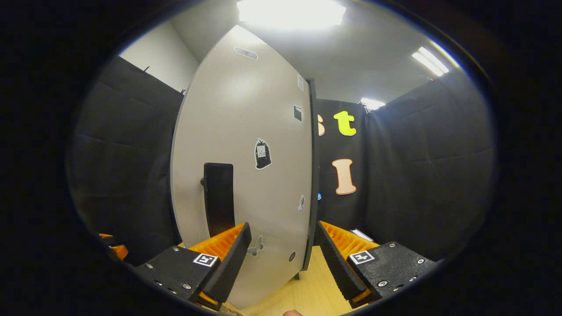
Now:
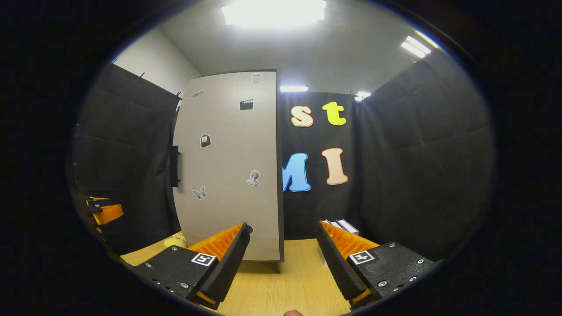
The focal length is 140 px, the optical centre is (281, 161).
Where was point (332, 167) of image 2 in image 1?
[341, 178]
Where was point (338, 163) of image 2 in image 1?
[348, 174]
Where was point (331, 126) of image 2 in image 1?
[342, 136]
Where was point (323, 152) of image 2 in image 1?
[333, 163]
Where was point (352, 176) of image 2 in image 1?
[360, 186]
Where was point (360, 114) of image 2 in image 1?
[369, 125]
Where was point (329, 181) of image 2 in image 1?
[338, 190]
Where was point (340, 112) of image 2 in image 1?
[350, 122]
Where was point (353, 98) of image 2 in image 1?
[363, 108]
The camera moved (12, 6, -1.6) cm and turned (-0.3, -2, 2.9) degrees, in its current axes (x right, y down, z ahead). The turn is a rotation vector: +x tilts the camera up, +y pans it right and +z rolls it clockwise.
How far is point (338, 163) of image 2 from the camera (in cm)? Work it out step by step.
In image 1: (348, 174)
Lens distortion: too large to triangulate
Depth ~ 99.2 cm
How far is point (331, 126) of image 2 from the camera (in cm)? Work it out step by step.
In image 1: (342, 136)
Lens distortion: too large to triangulate
Depth ~ 108.9 cm
